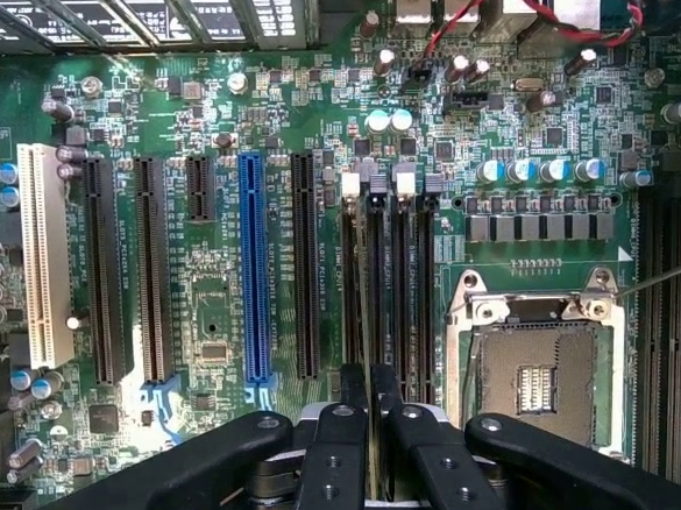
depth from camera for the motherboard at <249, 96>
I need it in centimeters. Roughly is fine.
Looks like 18 centimeters.

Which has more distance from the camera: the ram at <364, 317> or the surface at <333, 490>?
The ram at <364, 317>, I'd say.

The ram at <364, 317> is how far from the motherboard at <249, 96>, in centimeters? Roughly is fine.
The distance is about 10 centimeters.

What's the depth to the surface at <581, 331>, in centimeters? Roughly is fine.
19 centimeters or so.

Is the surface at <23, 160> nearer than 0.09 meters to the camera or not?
no

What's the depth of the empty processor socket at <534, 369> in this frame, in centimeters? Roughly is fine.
About 19 centimeters.

